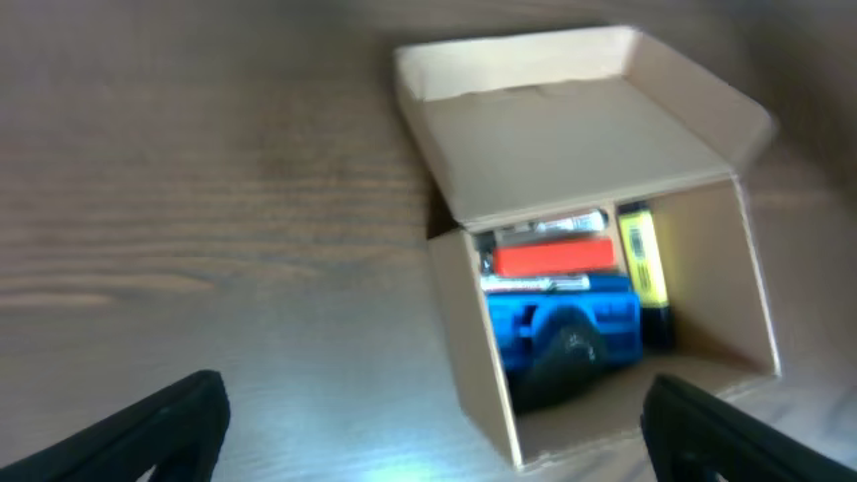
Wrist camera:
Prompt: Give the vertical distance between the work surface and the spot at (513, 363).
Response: Its height is 23 millimetres.

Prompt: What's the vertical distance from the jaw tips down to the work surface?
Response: I'd estimate 228 millimetres.

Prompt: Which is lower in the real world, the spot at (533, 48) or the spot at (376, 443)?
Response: The spot at (376, 443) is lower.

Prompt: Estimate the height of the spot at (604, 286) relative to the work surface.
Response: It's 15 millimetres up.

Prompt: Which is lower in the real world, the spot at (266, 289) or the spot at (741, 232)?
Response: It's the spot at (266, 289).

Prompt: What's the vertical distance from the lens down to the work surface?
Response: The camera is at 323 millimetres.

